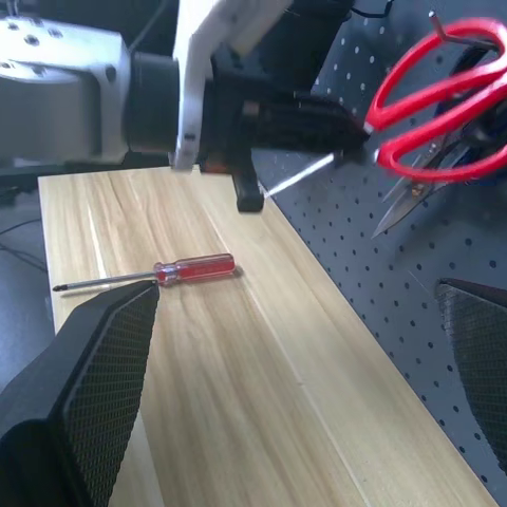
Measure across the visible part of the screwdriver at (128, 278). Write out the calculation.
Physical size ≈ 18.9 cm
Edges: (53, 289), (235, 264)
Size in the image = sqrt((235 - 53)^2 + (289 - 264)^2) = 184 px
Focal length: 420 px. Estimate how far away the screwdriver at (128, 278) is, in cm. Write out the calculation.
Distance from the camera = focal length * physical size / size in the image = 420 * 18.9 / 184 = 43.1 cm
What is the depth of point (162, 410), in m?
0.346
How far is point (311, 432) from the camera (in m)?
0.352
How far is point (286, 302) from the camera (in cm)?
45.7
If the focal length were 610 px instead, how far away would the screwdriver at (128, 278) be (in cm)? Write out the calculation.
Distance from the camera = focal length * physical size / size in the image = 610 * 18.9 / 184 = 62.7 cm
